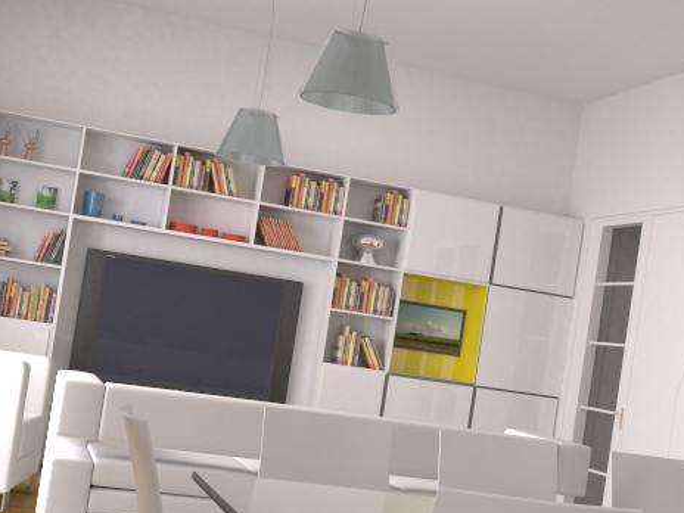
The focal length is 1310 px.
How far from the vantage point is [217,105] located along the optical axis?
34.1 feet

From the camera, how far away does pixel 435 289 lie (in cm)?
1067

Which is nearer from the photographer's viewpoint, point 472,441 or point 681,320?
point 472,441

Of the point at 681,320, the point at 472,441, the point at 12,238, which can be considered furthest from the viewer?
the point at 12,238

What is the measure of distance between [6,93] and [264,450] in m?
6.16

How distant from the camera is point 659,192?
9464 mm

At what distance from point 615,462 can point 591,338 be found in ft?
17.7

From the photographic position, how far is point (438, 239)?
1037 cm

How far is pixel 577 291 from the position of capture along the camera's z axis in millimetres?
10604

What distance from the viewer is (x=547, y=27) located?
883 cm

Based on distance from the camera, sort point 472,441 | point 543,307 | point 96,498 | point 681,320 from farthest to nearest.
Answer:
point 543,307
point 681,320
point 96,498
point 472,441

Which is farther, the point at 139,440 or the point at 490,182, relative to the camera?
the point at 490,182

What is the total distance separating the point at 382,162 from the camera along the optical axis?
10.7 m

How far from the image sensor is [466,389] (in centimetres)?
1039

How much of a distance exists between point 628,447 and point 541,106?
3.21 m

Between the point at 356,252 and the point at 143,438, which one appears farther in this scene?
the point at 356,252

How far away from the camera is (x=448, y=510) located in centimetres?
266

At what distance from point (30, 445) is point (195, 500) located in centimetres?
190

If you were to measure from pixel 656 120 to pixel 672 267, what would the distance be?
1273 mm

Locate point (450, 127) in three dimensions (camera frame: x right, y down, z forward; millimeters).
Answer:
(900, -1065, 10833)

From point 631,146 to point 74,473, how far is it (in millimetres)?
5678

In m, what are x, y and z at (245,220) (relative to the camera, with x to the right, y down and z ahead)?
(-0.75, -0.28, 10.31)

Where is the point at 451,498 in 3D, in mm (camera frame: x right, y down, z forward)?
(225, 498, 2655)
